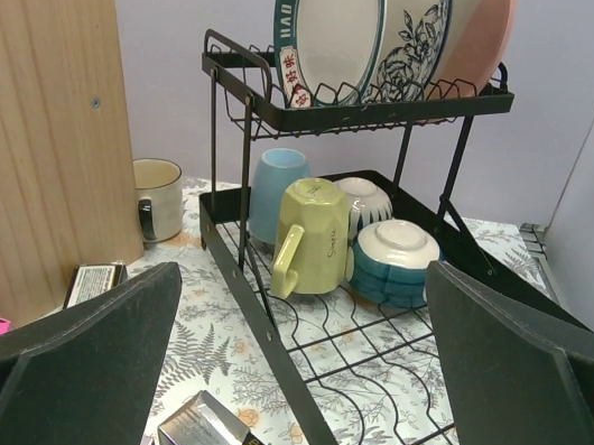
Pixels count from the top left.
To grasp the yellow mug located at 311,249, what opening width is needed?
~7.5 centimeters.
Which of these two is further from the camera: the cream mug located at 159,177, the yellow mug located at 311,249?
The cream mug.
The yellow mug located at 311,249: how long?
~12.5 centimeters.
